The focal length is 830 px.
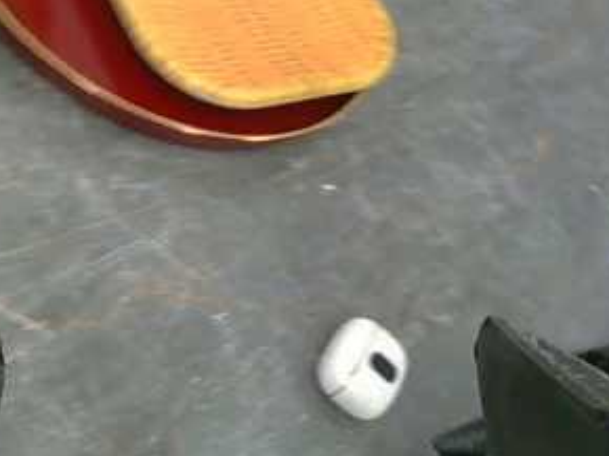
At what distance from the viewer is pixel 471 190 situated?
59.8cm

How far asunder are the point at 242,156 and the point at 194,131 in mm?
51

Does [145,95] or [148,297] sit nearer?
[148,297]

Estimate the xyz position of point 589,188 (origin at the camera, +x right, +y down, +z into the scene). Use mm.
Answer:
(228, -32, 679)

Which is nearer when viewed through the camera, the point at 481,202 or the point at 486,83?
the point at 481,202

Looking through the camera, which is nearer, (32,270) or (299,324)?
(32,270)

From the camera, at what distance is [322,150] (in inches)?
21.23

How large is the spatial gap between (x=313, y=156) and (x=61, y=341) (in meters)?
0.215

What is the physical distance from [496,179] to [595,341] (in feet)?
0.440

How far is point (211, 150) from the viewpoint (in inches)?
19.15

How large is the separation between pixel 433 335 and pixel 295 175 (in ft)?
0.427

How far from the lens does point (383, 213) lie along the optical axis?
54.0cm

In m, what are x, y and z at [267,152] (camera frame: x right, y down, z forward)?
(-0.024, -0.047, 0.513)

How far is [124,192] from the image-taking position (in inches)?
17.46

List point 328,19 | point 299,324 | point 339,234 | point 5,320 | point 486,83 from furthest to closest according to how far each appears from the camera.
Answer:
point 486,83 → point 328,19 → point 339,234 → point 299,324 → point 5,320

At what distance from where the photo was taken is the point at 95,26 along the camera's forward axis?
0.481 meters

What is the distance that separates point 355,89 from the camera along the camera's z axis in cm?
54.1

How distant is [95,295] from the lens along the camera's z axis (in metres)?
0.405

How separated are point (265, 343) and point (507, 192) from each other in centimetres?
25.9

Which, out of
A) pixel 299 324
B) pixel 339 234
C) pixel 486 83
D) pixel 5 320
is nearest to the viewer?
pixel 5 320

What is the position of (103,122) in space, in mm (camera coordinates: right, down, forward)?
(-114, -59, 459)

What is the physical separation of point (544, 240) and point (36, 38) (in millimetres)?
381

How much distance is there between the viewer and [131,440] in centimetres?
38.0
